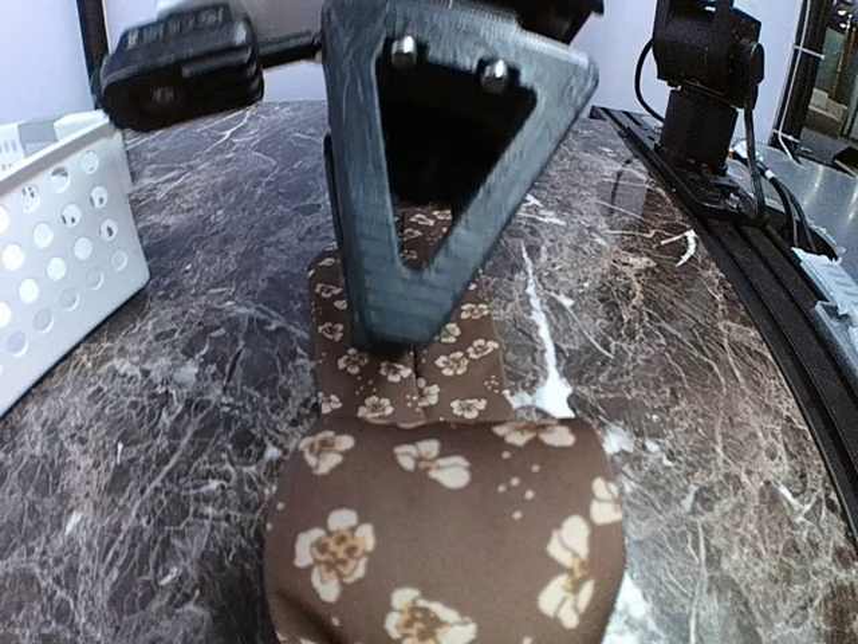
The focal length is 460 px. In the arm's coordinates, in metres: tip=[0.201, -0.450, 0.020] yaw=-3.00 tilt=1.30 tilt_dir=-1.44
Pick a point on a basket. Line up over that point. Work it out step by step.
Basket: pixel (73, 262)
Spot straight below the gripper: (426, 588)
Offset right in the image ≈ -0.140 m
Offset up in the image ≈ 0.092 m
Image right, in the arm's axes = (cos(yaw), sin(yaw)) = (cos(-3.00), sin(-3.00)) = (-0.990, -0.141)
Image up, in the arm's axes = (-sin(yaw), cos(yaw)) = (0.141, -0.990)
Move = offset right × image right + offset up × image up = -0.140 × (-0.990, -0.141) + 0.092 × (0.141, -0.990) = (0.152, -0.071) m
New position = tip + move = (0.201, -0.450) + (0.152, -0.071) = (0.353, -0.521) m
Distance to move = √(0.152² + (-0.071)²) = 0.168 m
Already lined up (within 0.02 m)? 0.168 ≥ 0.02, so no
